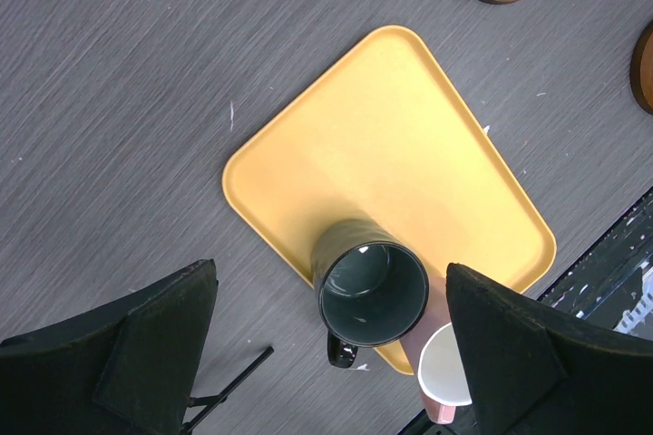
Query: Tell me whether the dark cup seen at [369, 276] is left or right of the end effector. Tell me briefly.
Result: From what I can see, right.
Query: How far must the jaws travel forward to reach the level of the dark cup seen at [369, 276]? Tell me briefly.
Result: Approximately 4.9 inches.
